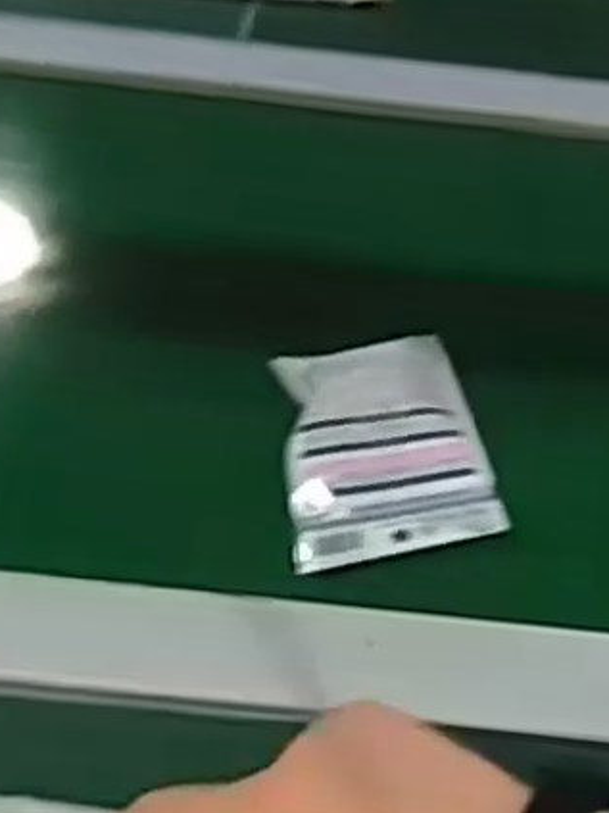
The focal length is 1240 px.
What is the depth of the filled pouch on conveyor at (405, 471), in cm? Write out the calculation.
Opposite edges: (286, 507), (492, 465)
Actual span: about 10.7 cm
Span in pixels = sqrt((492 - 286)^2 + (507 - 465)^2) = 210 px
Distance = focal length * actual span / span in pixels = 1240 * 10.7 / 210 = 63.2 cm
